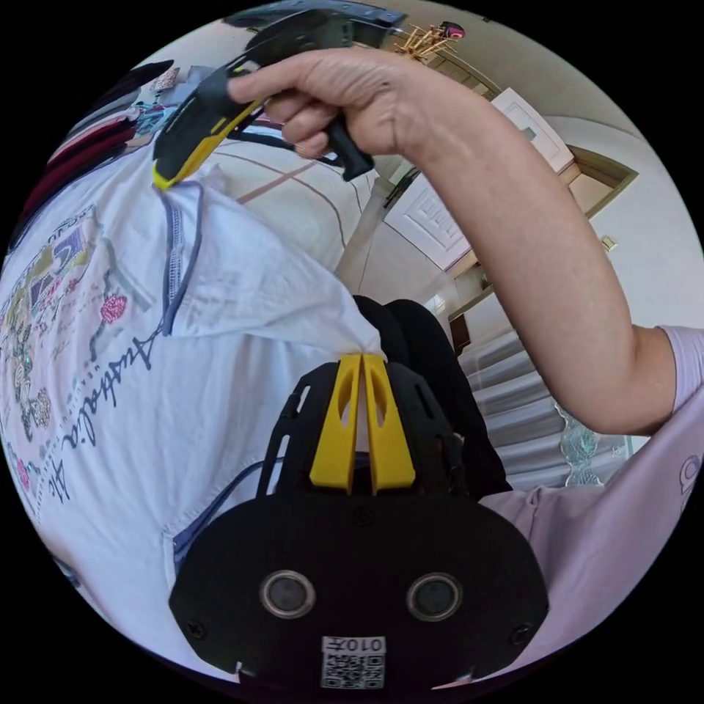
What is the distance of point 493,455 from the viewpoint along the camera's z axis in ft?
0.88

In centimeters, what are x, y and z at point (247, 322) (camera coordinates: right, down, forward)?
(-7.3, -2.5, 12.9)

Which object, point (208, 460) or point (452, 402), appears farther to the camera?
point (452, 402)

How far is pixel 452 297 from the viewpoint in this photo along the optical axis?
81.06 inches

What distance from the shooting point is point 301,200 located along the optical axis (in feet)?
0.81

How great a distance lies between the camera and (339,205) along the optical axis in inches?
13.05

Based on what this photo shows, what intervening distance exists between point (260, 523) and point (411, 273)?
2063mm

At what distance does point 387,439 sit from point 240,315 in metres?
0.12

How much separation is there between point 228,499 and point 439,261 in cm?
267.2

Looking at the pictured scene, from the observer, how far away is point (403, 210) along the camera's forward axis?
183.9 cm

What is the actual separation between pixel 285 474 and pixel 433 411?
6.3cm

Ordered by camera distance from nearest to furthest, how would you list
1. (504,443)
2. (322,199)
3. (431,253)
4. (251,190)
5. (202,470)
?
(202,470)
(251,190)
(322,199)
(504,443)
(431,253)

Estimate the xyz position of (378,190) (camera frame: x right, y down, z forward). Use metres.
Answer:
(0.360, -2.532, 2.482)

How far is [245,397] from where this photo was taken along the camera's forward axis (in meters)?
0.13

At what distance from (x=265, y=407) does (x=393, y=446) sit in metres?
0.10

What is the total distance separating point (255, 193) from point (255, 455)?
297 mm

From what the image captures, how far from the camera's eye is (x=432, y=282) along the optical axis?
6.464ft

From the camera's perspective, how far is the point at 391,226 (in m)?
2.05

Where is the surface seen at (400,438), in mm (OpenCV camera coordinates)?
(17, 30, 74)

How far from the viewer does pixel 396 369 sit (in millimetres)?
108

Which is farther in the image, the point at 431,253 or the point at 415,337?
the point at 431,253

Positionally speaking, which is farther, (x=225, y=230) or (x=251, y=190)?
(x=251, y=190)

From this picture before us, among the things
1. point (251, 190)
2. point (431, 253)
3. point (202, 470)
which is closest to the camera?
point (202, 470)
